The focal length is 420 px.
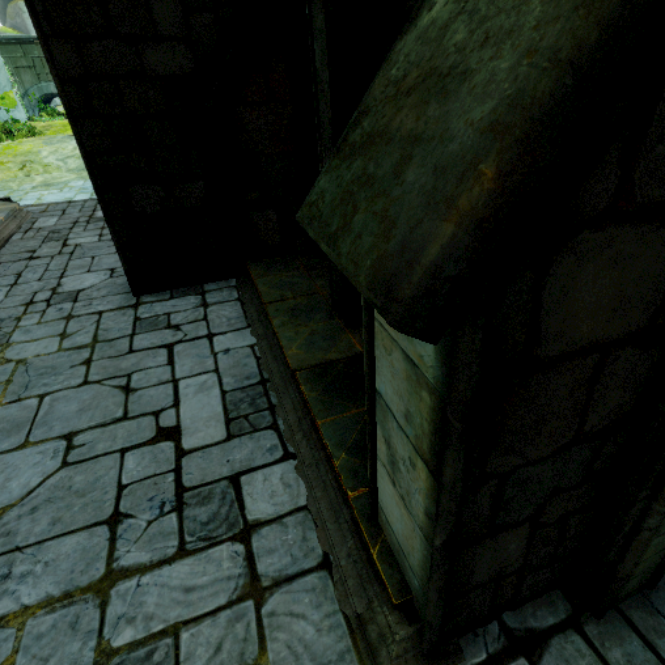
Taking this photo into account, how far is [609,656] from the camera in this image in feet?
7.63

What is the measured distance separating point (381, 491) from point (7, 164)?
1891 centimetres

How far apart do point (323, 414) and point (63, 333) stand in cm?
425

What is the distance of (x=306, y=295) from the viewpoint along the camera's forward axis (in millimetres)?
5802

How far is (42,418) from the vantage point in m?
4.56

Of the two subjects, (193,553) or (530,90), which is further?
(193,553)

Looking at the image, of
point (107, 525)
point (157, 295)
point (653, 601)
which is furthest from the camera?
point (157, 295)

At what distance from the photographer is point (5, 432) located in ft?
14.5

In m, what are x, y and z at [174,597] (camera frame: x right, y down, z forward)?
(-1.04, 1.77, 2.89)

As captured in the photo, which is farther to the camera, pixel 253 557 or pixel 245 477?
pixel 245 477

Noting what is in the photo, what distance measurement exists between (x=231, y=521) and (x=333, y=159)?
2847 mm

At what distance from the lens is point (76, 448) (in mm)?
4151

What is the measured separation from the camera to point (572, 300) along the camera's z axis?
1297 millimetres

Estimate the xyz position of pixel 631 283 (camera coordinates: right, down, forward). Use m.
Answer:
(1.03, -0.17, 1.35)

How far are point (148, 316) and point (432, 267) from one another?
5991 millimetres

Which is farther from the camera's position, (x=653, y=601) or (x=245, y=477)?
(x=245, y=477)

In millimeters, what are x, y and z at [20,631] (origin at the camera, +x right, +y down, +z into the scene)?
(-1960, 1898, 2822)

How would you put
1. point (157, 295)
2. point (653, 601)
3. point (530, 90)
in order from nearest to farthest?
point (530, 90), point (653, 601), point (157, 295)

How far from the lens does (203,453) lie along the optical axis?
12.9 feet

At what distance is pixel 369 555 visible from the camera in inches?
109

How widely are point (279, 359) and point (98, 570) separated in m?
2.47

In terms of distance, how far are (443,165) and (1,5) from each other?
242ft

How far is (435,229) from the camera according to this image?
984mm
